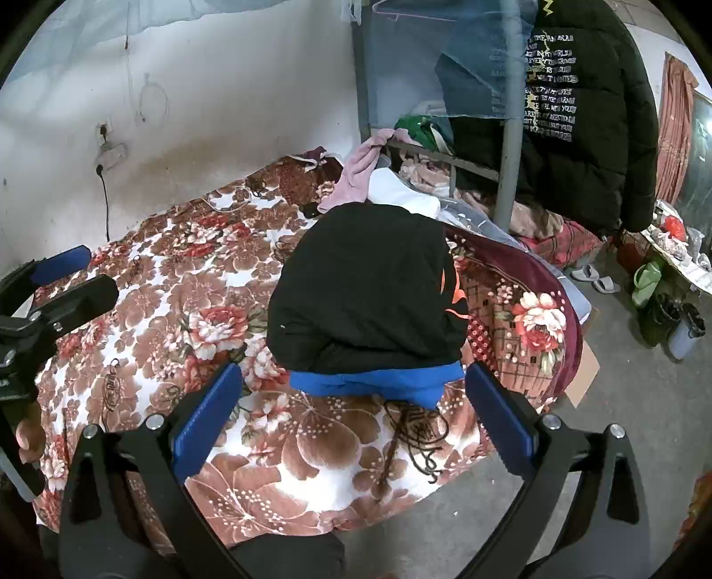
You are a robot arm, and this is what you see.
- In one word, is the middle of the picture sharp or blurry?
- Sharp
- Check which of pixel <479, 385> and the point @ <401, 192> is farther from the camera.
- The point @ <401, 192>.
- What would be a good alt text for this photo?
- Black and blue fabric lying on a floral bed in a cluttered room.
- How far are the flowered blanket @ <178, 290> and the large black garment @ <365, 285> from each other?
- 0.638 m.
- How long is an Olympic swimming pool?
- 50 metres
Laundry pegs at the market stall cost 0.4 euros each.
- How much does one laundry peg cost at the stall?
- 0.4 euros
- The grey bunk post @ <510, 147> — depth?
- 0.523 m.
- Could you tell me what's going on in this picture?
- A gripper with blue pads is held over a bed with a floral cover, where a black and blue pile of fabric lies, while a black puffy jacket hangs nearby in a cluttered room.
